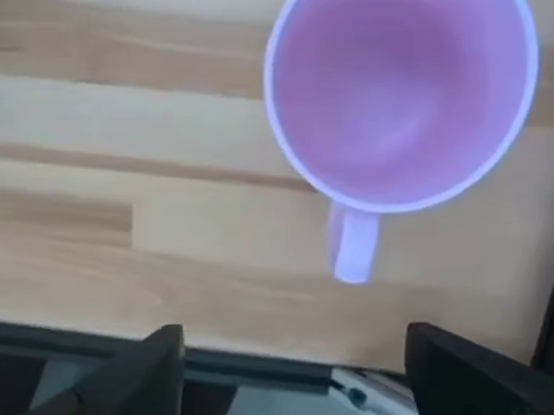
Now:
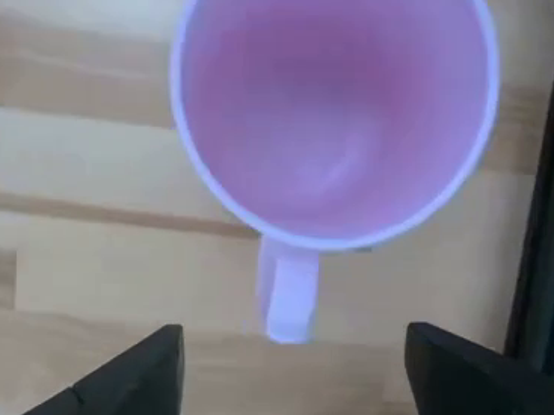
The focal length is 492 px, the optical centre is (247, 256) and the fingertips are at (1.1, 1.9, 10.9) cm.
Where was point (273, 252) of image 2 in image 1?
[342, 209]
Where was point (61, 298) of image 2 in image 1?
[169, 241]
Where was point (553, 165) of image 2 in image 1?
out of view
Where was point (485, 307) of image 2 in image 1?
[536, 255]
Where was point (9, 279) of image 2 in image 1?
[128, 226]
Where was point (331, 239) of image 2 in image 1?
[385, 204]
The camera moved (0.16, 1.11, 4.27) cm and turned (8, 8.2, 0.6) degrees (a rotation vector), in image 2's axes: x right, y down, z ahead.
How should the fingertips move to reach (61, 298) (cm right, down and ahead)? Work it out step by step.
In image 1: (169, 241)
Lens distortion: small
Corrected for the turn = (169, 241) rotated by (-8, -8.2, -0.6) degrees = (94, 312)
Disparity in x = 94 − 61 = 33 px
Pixels from centre = 94 − 247 = -153 px
Depth = (focal length × move right − pixels from centre × move ahead) / disparity = (492 × 0.16 − (-153) × 4.27) / 33 = (78.72 − (-653.31)) / 33 = 732.03 / 33 = 22.2 cm
Right of the camera = (x − centre x) × depth / focal length = (61 − 247) × 22.2 / 492 = -8.4 cm
Down from the camera = (y − centre y) × depth / focal length = (298 − 256) × 22.2 / 492 = 1.9 cm
From the fingertips = (right, down, depth) − fingertips = (-8.4, 1.9, 22.2) − (1.1, 1.9, 10.9) = (-9.5, 0.0, 11.3) cm
Would closing now pinch that exact spot? no
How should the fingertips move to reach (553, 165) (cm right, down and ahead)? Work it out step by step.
In image 1: out of view, so can't triangulate
Depth ≈ 21.8 cm
Right of the camera ≈ 13.7 cm
Down from the camera ≈ -4.1 cm
From the fingertips = (right, down, depth) − fingertips = (13.7, -4.1, 21.8) − (1.1, 1.9, 10.9) = (12.6, -6.0, 10.9) cm
Would closing now pinch that exact spot? no
